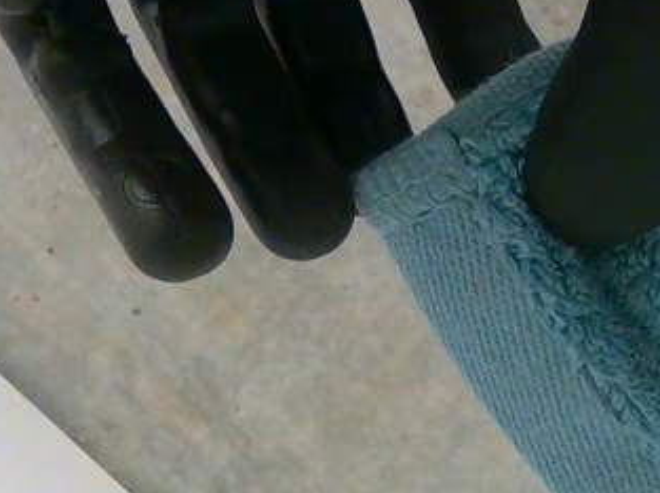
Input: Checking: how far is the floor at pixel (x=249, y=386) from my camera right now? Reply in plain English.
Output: The camera's distance to the floor at pixel (x=249, y=386) comes out to 73.0 cm.
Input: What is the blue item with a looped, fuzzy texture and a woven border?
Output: a towel
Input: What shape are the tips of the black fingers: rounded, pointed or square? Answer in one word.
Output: rounded
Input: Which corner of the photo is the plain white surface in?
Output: the bottom-left corner
